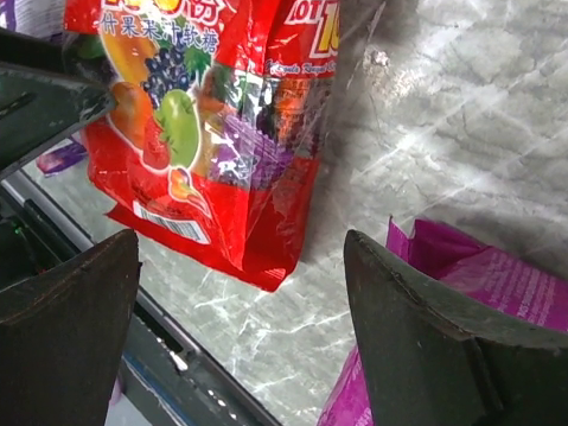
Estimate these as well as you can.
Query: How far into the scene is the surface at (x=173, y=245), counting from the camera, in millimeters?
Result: About 270 mm from the camera.
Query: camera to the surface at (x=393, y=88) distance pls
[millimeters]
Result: Somewhere near 198 mm.
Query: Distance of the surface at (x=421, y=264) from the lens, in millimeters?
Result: Maybe 181 mm.
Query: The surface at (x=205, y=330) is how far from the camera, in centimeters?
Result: Its depth is about 35.1 cm.
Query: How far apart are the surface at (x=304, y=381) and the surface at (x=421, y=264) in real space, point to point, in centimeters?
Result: Roughly 15.9 cm.
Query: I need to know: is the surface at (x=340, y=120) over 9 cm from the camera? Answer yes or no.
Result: Yes
